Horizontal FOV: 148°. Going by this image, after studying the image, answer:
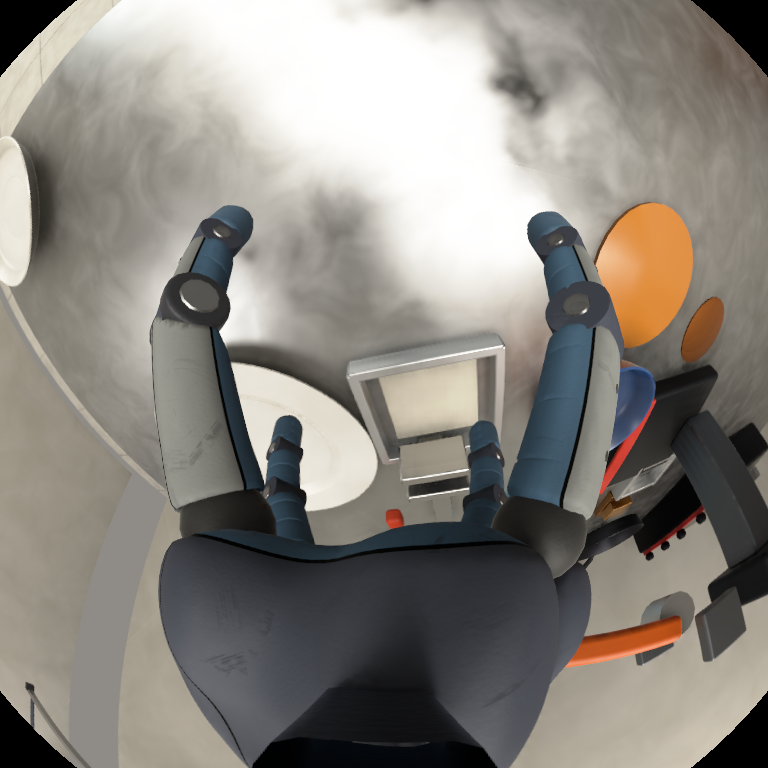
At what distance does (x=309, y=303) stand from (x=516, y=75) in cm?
23.2

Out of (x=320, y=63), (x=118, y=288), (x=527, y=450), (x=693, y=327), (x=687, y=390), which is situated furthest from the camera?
(x=687, y=390)

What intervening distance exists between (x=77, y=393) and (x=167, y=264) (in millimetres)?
318

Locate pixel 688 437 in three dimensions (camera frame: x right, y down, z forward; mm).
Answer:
(475, 84, 281)

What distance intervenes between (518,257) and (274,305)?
193 millimetres

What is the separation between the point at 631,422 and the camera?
26.9cm

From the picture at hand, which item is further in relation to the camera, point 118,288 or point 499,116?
point 118,288

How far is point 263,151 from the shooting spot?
14.1cm

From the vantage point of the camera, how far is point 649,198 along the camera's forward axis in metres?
0.143

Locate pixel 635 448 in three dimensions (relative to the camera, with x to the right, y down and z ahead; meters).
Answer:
(0.375, 0.096, 0.323)

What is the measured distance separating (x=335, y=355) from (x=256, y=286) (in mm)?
89

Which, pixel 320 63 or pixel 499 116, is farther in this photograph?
pixel 499 116

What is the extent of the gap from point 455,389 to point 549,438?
23.1cm

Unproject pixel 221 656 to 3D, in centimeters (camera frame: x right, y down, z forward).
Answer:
(-2.2, 3.7, 2.3)

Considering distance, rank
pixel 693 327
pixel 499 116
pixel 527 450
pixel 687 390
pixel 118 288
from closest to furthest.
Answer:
pixel 527 450
pixel 499 116
pixel 118 288
pixel 693 327
pixel 687 390

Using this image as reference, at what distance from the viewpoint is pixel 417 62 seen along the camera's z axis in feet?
0.342

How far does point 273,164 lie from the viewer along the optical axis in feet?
0.487

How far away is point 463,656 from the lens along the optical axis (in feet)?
0.064

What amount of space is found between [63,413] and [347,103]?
10.347 ft

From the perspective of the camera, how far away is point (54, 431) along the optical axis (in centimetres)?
136.8

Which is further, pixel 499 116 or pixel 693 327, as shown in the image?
pixel 693 327

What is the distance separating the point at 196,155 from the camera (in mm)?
134

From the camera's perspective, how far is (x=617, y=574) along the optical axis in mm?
785
